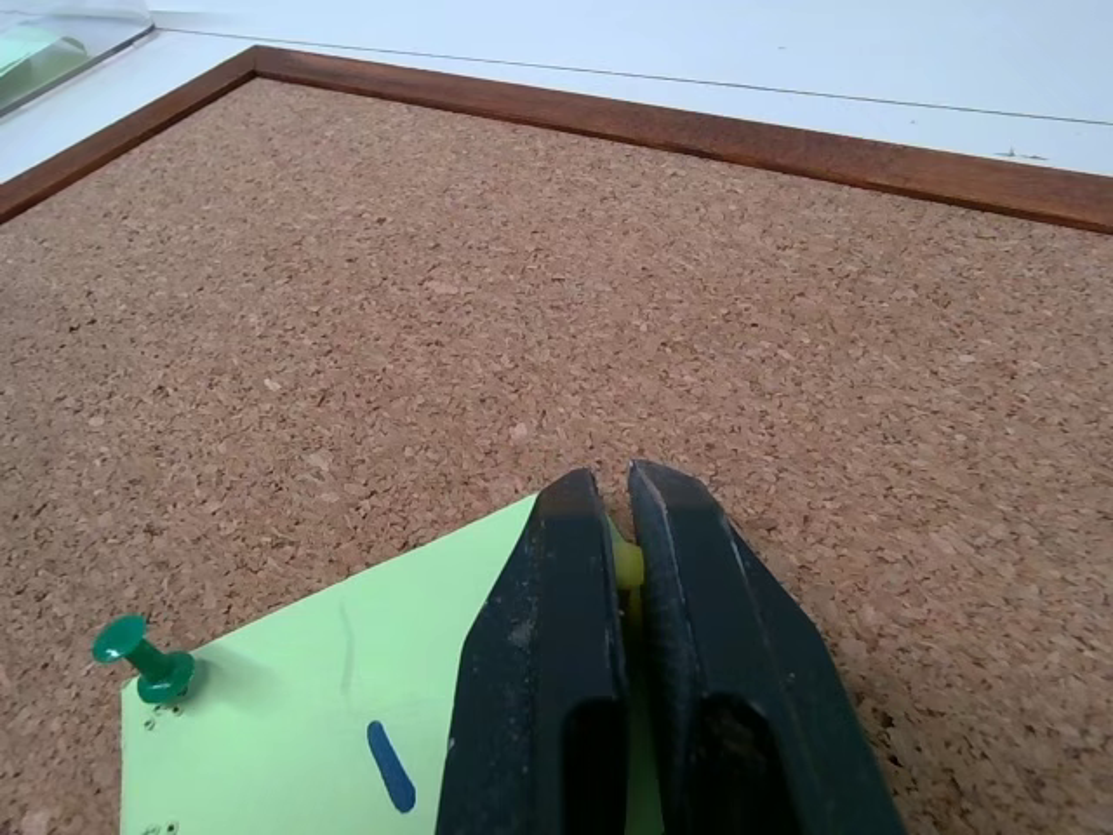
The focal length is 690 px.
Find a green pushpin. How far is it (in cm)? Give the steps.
Position in the image: (164, 670)
Edge pixels: (107, 627), (185, 693)
Span in the image = √((185 - 107)² + (693 - 627)²) = 102 px
Physical span ≈ 1.4 cm
Depth = focal length · physical span / span in the image = 690 · 1.4 / 102 = 9.5 cm
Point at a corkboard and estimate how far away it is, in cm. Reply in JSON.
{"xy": [326, 322], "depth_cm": 14.7}
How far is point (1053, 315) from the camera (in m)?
0.12
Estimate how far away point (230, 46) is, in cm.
30.7
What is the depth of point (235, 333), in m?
0.15
